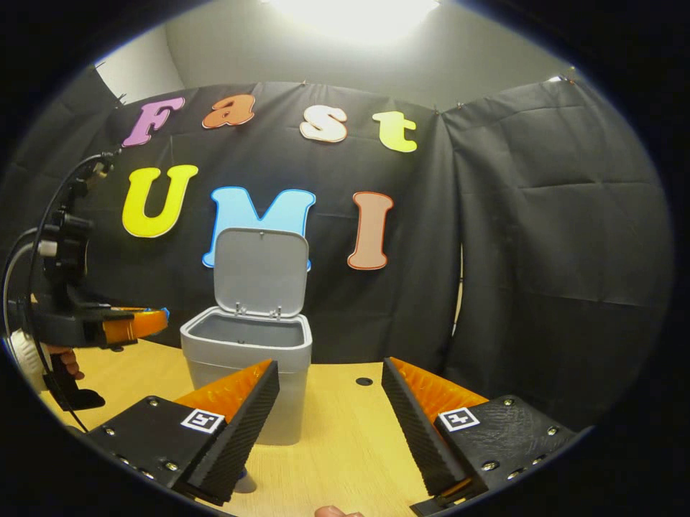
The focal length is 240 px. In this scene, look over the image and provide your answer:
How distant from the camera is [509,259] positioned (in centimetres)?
58.1

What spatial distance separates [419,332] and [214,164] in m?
0.998

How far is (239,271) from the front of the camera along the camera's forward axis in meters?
0.416

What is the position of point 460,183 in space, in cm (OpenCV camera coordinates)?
(44.7, -32.8, 75.6)

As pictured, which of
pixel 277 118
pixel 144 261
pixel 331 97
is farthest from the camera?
pixel 331 97

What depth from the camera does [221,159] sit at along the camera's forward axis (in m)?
0.633

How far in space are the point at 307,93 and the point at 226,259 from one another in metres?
0.872

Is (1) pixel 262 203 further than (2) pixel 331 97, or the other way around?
(2) pixel 331 97

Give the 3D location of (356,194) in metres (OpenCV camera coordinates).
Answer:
(0.043, -0.249, 0.749)

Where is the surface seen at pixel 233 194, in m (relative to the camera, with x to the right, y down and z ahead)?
(-0.352, -0.234, 0.639)

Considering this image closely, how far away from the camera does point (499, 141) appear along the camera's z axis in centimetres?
60.4

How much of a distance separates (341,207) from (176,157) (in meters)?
0.656

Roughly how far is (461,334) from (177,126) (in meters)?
1.401

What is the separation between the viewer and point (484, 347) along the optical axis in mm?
593

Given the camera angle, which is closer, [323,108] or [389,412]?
[389,412]

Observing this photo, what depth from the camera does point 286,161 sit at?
69.0 cm

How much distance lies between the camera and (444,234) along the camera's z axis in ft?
2.512

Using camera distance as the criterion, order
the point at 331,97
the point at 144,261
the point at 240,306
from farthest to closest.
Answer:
1. the point at 331,97
2. the point at 144,261
3. the point at 240,306

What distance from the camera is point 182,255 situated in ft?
1.955

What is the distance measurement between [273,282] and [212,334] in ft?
0.581

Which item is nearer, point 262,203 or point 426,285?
point 262,203

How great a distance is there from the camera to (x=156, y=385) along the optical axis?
32.9 centimetres

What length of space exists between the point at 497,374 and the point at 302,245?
0.737 meters
